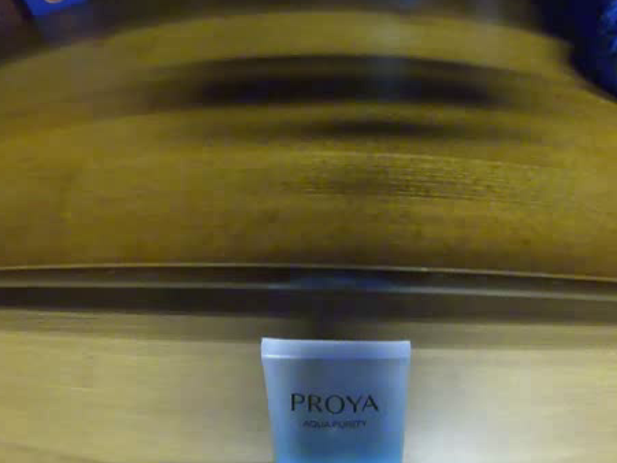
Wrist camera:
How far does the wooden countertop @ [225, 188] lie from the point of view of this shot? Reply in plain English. 0.123 m from the camera.
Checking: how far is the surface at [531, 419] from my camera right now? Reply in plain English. Close to 0.174 m.
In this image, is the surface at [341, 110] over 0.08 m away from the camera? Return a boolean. True
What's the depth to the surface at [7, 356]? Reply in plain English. Somewhere near 0.208 m.
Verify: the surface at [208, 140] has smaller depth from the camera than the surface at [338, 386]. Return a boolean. False
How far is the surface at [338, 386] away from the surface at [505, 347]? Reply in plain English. About 0.127 m, straight-line.
